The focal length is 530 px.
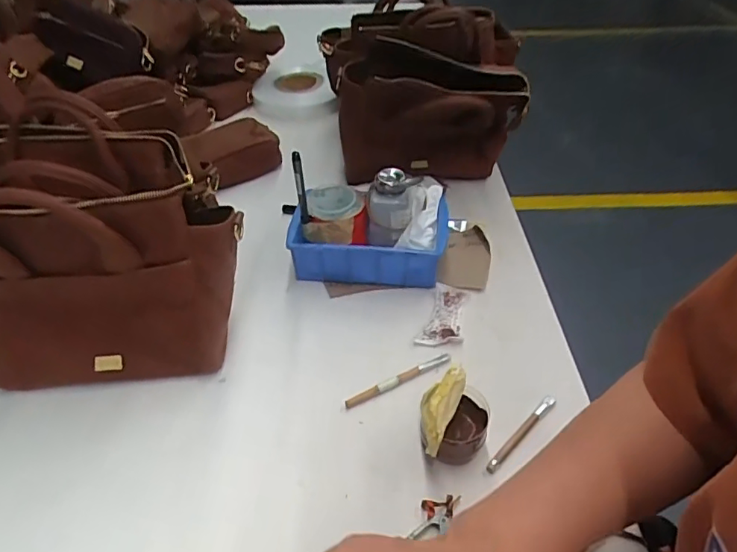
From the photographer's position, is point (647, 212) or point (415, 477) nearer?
point (415, 477)

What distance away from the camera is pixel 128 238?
0.499 metres

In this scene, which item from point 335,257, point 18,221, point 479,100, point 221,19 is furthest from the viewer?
point 221,19

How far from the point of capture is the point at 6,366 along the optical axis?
1.831 ft

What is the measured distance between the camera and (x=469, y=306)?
0.647 m

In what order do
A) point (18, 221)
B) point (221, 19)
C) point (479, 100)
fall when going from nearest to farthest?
point (18, 221) < point (479, 100) < point (221, 19)

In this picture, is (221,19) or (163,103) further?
(221,19)

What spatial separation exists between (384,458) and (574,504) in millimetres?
233

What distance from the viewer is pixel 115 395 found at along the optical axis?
57.8 centimetres

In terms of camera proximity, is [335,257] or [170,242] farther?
[335,257]

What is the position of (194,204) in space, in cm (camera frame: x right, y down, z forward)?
(-16.7, -6.8, 51.2)

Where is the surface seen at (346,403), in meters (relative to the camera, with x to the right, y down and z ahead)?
(-0.023, 0.133, 0.557)

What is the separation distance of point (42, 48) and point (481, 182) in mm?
785

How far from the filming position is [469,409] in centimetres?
52.4

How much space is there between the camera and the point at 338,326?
2.133 ft

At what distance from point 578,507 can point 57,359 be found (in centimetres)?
51.6

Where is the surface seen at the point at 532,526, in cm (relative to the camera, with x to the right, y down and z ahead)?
(9.1, 13.8, 29.4)

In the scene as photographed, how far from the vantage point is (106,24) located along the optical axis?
921mm

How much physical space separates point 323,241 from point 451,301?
0.181 metres

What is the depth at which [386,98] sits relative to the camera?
71.4cm

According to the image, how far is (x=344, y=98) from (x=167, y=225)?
35.6 cm

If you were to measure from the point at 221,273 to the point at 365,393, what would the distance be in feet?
0.637

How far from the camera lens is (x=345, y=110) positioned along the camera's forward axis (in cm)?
78.3
